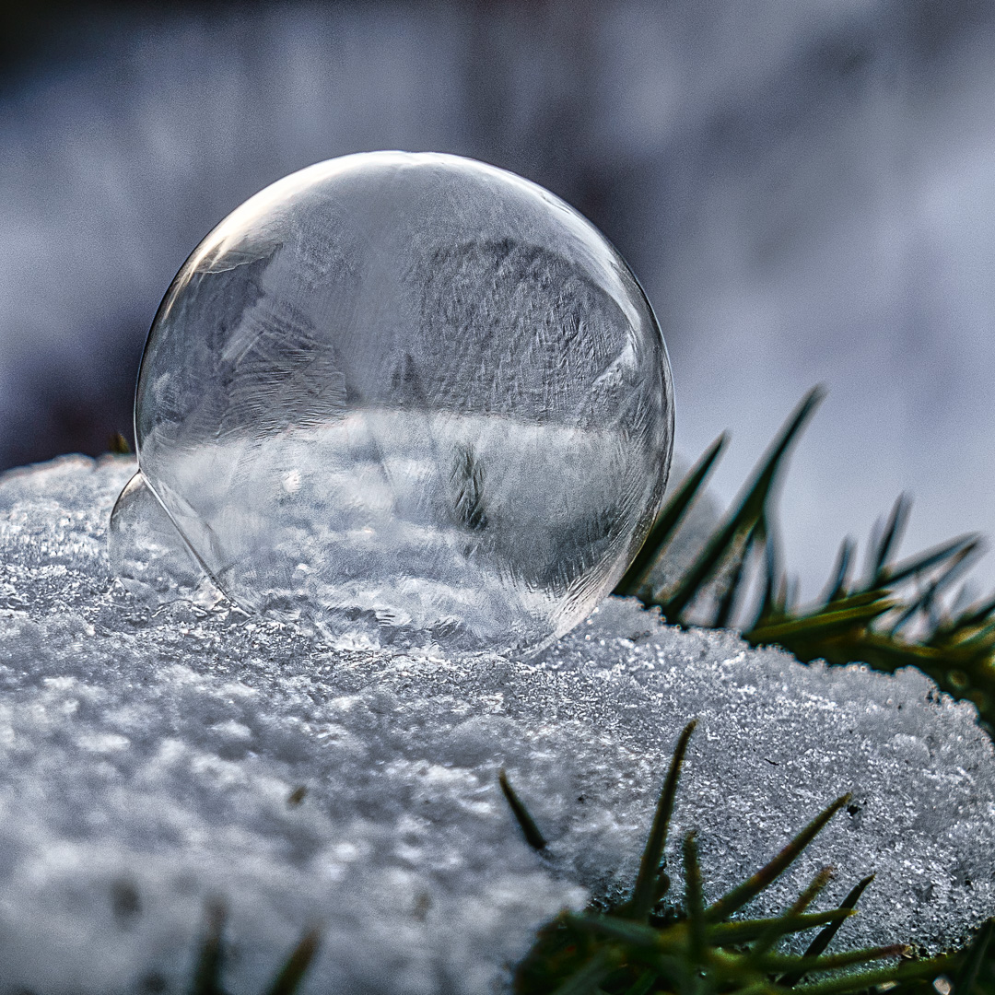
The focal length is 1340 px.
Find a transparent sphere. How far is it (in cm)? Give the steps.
Pixel: (398, 411)
Endpoints: (139, 438), (669, 380)
Span in the image = √((669 − 139)² + (438 − 380)²) = 533 px
Real span ≈ 5.5 cm
Depth = focal length × real span ÷ span in the image = 1340 × 5.5 ÷ 533 = 13.8 cm
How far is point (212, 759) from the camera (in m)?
0.122
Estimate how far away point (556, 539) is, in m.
0.140
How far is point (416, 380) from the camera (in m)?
0.134
